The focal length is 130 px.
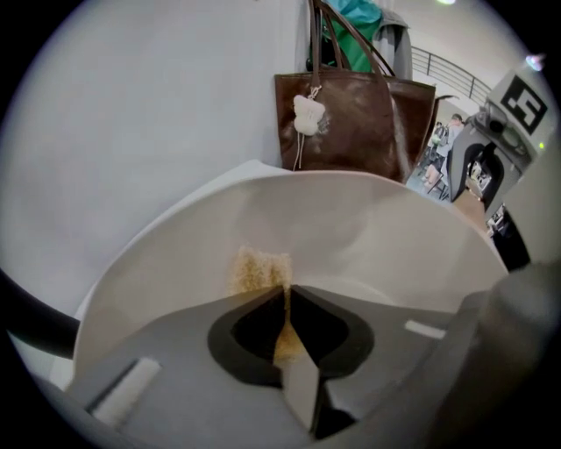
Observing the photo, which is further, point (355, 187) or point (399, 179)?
point (399, 179)

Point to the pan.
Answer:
[368,232]

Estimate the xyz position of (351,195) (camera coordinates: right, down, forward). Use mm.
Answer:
(63, -26, 113)

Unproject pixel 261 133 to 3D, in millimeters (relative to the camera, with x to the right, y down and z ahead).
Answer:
(-48, -201, 262)

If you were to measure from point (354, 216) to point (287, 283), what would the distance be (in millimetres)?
90

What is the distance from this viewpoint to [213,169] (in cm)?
20.4

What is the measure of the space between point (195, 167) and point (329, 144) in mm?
264

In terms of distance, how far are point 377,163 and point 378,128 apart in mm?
72

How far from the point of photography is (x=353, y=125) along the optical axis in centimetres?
21.3

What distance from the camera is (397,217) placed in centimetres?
10.5

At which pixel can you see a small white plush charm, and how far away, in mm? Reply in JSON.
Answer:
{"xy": [308, 115], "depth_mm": 209}

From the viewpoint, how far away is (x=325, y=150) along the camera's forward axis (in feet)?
0.865

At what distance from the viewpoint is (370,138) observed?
211 millimetres

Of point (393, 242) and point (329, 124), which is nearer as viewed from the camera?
point (393, 242)

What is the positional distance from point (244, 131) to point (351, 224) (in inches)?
9.82

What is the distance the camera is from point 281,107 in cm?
24.9

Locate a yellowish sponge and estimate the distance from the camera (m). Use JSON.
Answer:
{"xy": [260, 271], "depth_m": 0.115}

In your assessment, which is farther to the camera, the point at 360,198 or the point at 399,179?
the point at 399,179

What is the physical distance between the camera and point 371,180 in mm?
104

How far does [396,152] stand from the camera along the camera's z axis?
200mm
